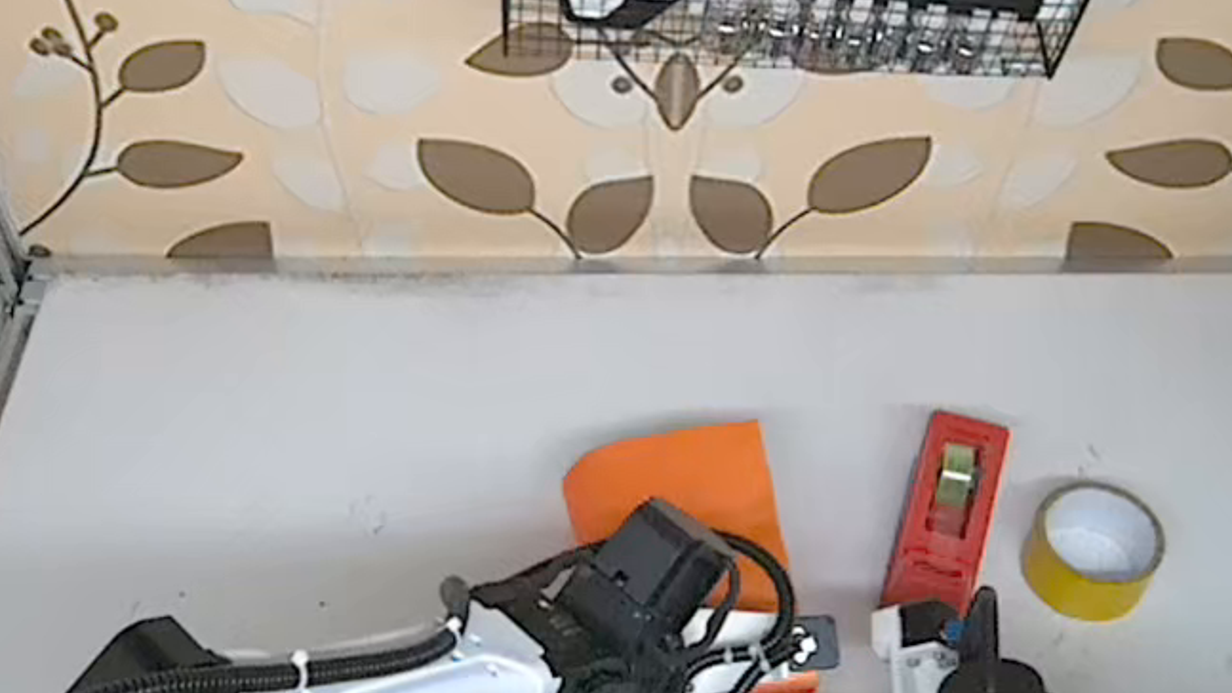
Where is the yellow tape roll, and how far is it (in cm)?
(1092, 549), 103.1 cm
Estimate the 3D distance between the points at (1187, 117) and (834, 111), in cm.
28.0
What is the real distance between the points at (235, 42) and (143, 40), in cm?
7.6
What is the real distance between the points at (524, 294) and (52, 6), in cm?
43.4
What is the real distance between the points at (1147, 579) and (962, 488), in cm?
14.4
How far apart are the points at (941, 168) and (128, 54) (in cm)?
66.6
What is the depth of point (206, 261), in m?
1.249
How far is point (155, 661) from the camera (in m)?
0.517
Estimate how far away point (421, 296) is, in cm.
121.4
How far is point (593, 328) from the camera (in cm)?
121.8
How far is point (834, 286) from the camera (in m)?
1.209
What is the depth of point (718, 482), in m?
1.020
